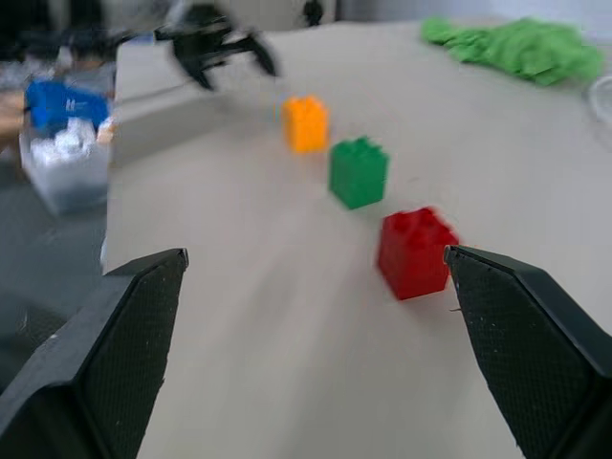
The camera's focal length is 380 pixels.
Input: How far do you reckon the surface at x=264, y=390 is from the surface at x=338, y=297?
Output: About 66 mm
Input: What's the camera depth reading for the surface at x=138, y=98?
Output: About 448 mm
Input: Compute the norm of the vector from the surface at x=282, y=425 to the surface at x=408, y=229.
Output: About 111 mm
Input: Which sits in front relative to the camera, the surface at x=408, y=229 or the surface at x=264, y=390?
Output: The surface at x=264, y=390
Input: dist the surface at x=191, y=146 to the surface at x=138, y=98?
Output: About 153 mm
